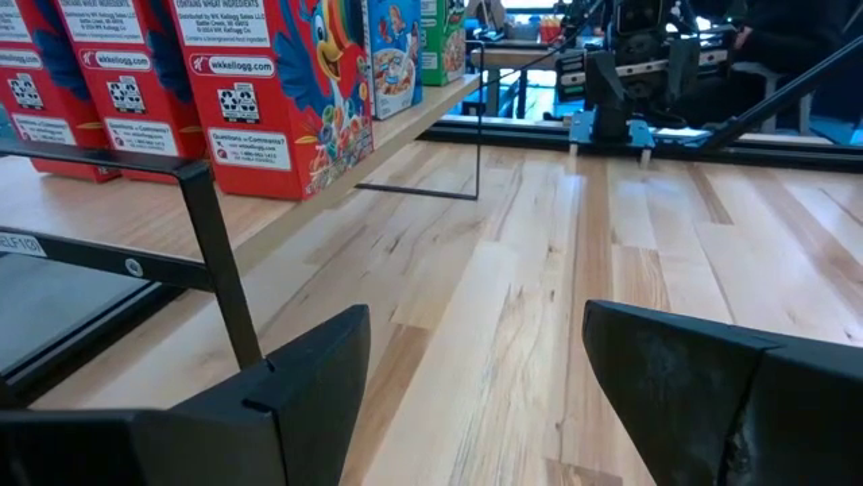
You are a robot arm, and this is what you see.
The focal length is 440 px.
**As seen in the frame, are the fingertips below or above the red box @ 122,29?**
In the frame, the fingertips are below the red box @ 122,29.

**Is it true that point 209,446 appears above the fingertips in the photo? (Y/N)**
N.

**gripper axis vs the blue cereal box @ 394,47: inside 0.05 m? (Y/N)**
N.

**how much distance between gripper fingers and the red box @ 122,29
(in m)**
It measures 0.173 m.

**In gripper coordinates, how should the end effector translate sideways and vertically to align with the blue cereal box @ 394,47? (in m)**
The gripper should go 0.039 m left and 0.082 m up.

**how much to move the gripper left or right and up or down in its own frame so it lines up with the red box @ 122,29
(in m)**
To center the red box @ 122,29 on the tool axis, the gripper moves 0.129 m left and 0.077 m up.

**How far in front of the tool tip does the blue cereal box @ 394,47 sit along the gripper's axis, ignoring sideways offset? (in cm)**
22.9 cm forward.

